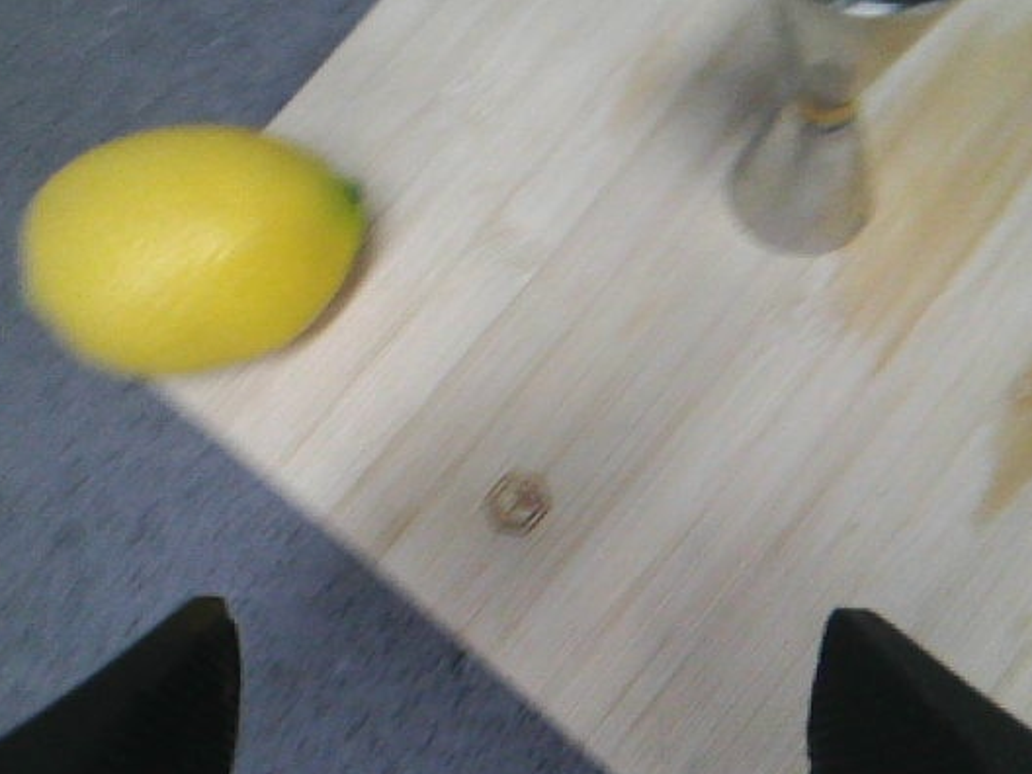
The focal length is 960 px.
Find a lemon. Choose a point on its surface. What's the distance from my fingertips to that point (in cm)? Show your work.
Where the fingertips would meet: at (529, 670), depth ≈ 11.6 cm
Lemon: at (186, 249), depth ≈ 23.1 cm
Ahead = object depth − fingertip depth = 23.1 − 11.6 = 11.5 cm
Right of the fingertips ≈ -8.2 cm
Down from the fingertips ≈ -6.8 cm
Distance = √(ahead² + right² + down²) = √(11.5² + (-8.2)² + (-6.8)²) = 15.7 cm
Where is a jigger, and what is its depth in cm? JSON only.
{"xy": [851, 20], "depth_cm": 18.3}
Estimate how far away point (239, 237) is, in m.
0.233
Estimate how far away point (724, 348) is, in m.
0.268
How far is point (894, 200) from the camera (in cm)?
27.3
